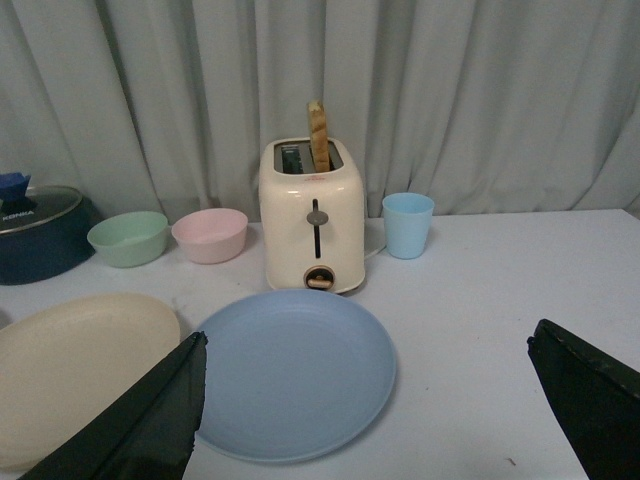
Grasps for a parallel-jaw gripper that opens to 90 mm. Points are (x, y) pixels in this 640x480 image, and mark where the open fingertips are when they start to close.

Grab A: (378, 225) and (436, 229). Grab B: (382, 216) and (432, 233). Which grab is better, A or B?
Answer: A

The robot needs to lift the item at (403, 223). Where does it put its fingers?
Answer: [[376, 225], [435, 231]]

